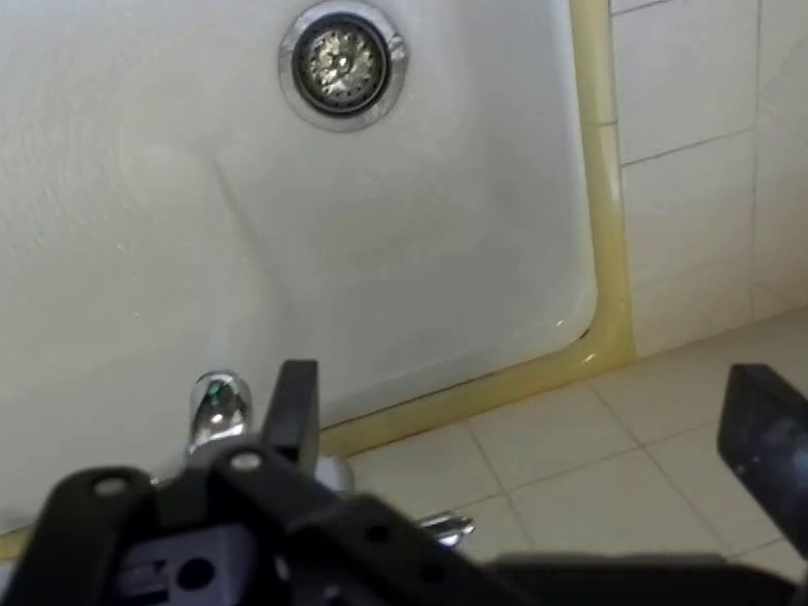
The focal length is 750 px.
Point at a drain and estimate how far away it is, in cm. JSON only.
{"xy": [341, 46], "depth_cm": 64.9}
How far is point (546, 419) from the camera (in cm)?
61.1
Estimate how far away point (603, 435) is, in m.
0.583
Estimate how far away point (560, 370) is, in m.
0.641
